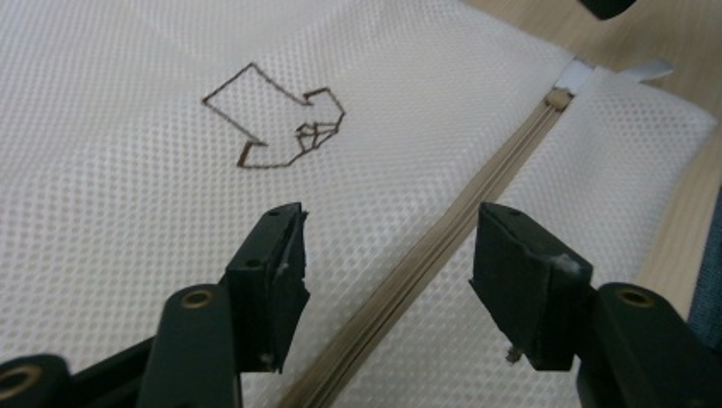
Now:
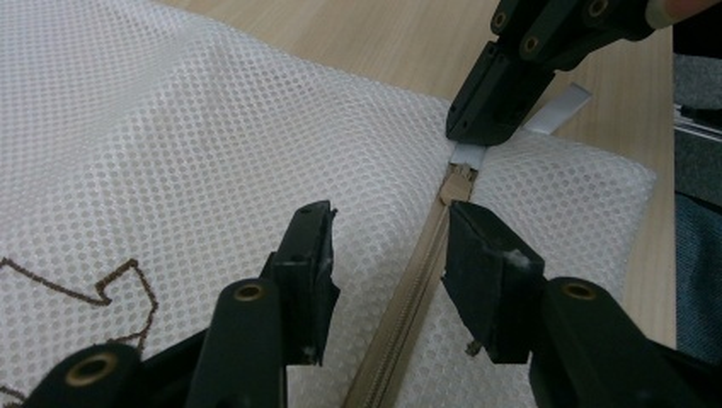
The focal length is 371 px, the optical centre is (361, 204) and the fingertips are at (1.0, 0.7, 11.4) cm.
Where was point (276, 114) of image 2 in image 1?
[423, 32]
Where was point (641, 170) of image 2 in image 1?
[706, 115]
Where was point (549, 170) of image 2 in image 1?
[632, 102]
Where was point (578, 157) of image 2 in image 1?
[656, 96]
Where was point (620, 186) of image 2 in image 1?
[687, 121]
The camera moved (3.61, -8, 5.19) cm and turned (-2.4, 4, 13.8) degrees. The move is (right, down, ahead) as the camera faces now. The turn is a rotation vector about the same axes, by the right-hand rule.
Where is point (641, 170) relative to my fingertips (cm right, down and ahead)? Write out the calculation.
In image 1: (706, 115)
Lens distortion: small
Without the rotation = (706, 115) rotated by (2.4, -4, -13.8) degrees = (635, 30)
Parallax in y = 30 - 170 = -140 px
Pixels from centre = 30 - 204 = -174 px
Depth = (focal length · move down - pixels from centre · move ahead) / parallax = (371 · (-8) - (-174) · 5.19) / (-140) = (-2968 - (-903.06)) / (-140) = -2064.94 / (-140) = 14.7 cm
Right of the camera = (x - centre x) · depth / focal length = (641 - 361) · 14.7 / 371 = 11.1 cm
Down from the camera = (y - centre y) · depth / focal length = (170 - 204) · 14.7 / 371 = -1.3 cm
From the fingertips = (right, down, depth) - fingertips = (11.1, -1.3, 14.7) - (1.0, 0.7, 11.4) = (10.1, -2.0, 3.3) cm
Would closing now pinch that exact spot? no
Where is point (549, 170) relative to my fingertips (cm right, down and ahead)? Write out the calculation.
In image 1: (632, 102)
Lens distortion: small
Without the rotation = (632, 102) rotated by (2.4, -4, -13.8) degrees = (566, 33)
Parallax in y = 33 - 170 = -137 px
Pixels from centre = 33 - 204 = -171 px
Depth = (focal length · move down - pixels from centre · move ahead) / parallax = (371 · (-8) - (-171) · 5.19) / (-137) = (-2968 - (-887.49)) / (-137) = -2080.51 / (-137) = 15.2 cm
Right of the camera = (x - centre x) · depth / focal length = (549 - 361) · 15.2 / 371 = 7.7 cm
Down from the camera = (y - centre y) · depth / focal length = (170 - 204) · 15.2 / 371 = -1.4 cm
From the fingertips = (right, down, depth) - fingertips = (7.7, -1.4, 15.2) - (1.0, 0.7, 11.4) = (6.7, -2.1, 3.8) cm
Would closing now pinch that exact spot? no
